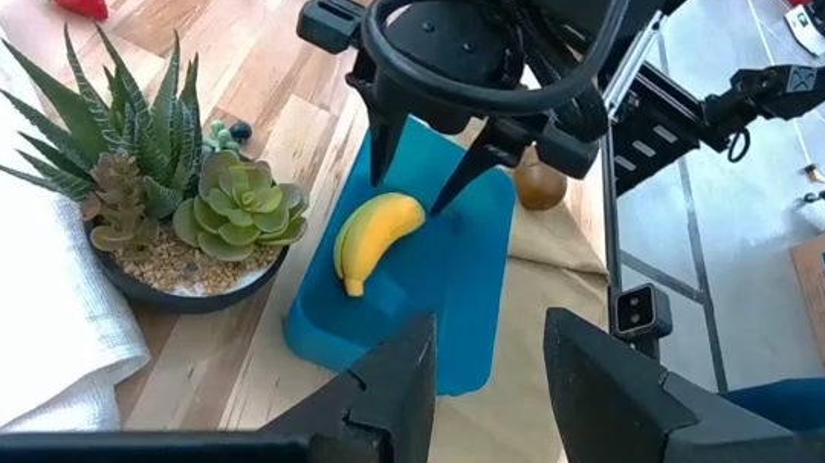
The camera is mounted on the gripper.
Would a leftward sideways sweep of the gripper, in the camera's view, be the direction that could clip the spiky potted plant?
yes
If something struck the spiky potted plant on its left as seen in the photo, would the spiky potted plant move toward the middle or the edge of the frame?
the middle
